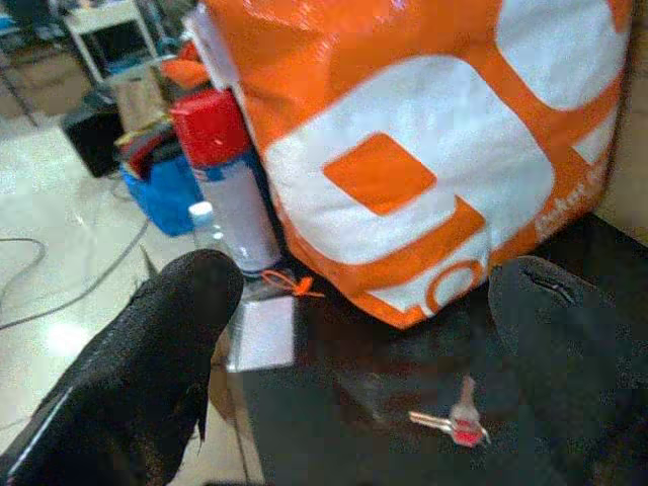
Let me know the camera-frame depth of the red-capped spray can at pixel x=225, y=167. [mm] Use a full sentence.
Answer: The red-capped spray can at pixel x=225, y=167 appears at a camera distance of 386mm.
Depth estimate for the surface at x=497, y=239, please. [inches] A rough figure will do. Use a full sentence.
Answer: The camera sees the surface at x=497, y=239 at a depth of 14in.
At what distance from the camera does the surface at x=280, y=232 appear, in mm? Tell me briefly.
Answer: Measured from the camera, the surface at x=280, y=232 is 456mm away.
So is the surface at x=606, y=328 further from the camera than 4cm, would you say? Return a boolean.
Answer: true
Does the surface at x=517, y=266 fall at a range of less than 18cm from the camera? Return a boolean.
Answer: true
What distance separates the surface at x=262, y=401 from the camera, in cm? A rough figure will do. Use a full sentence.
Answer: In camera coordinates, the surface at x=262, y=401 has a depth of 36cm.
